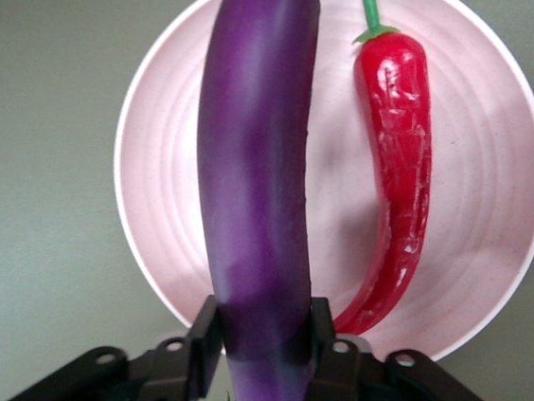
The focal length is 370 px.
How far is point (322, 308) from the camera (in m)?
0.146
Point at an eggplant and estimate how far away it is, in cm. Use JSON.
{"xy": [259, 154], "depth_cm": 11.3}
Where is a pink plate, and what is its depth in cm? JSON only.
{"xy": [476, 184], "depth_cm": 16.8}
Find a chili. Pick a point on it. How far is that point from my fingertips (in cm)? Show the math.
Where the fingertips would meet: at (266, 316), depth ≈ 16.4 cm
Chili: at (396, 164), depth ≈ 15.5 cm
Ahead = object depth - fingertip depth = 15.5 - 16.4 = -0.9 cm
Right of the fingertips ≈ 5.5 cm
Down from the fingertips ≈ -6.8 cm
Straight-line distance = √(ahead² + right² + down²) = √((-0.9)² + 5.5² + (-6.8)²) = 8.8 cm
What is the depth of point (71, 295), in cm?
23.3
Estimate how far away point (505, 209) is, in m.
0.163
